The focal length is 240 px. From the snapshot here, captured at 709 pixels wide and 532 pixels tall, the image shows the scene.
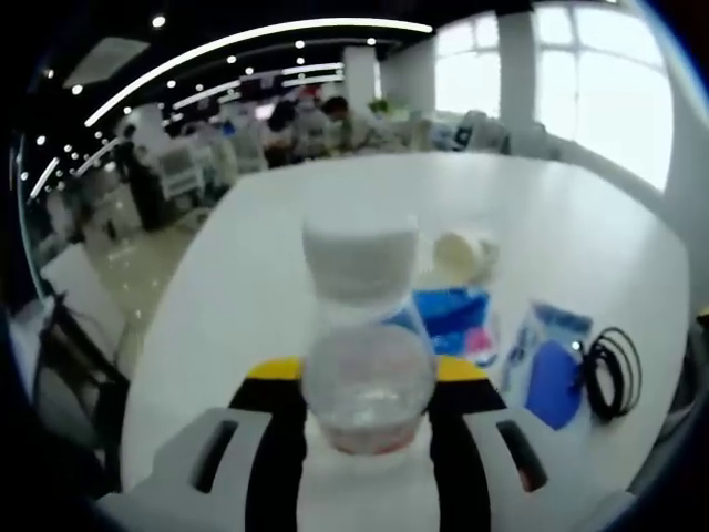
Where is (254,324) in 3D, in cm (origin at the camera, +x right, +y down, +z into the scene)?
(-13.6, 7.9, 26.3)

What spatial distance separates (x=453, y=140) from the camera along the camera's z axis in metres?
2.370

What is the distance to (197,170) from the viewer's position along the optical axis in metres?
1.843

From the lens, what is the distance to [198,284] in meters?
0.323

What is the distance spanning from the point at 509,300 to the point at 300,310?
273 millimetres

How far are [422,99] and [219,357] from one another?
17.615 feet

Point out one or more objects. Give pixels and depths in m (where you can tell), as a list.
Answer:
- clear bottle (366, 366)
- counter (277, 211): 0.523 m

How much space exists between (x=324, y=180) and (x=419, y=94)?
4.904 metres

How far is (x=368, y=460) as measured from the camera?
14.1 centimetres

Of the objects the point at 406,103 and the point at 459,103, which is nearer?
the point at 459,103

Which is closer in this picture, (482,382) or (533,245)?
(482,382)

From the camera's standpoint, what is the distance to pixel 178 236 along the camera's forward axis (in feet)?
7.164

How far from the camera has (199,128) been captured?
2.350 meters

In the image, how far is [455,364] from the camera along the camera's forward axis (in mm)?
91

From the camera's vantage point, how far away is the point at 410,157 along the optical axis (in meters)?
0.885

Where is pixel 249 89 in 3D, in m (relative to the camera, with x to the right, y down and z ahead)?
(-1.417, -2.127, 2.101)

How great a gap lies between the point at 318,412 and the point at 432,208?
18.95 inches

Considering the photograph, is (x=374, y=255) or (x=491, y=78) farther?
(x=491, y=78)
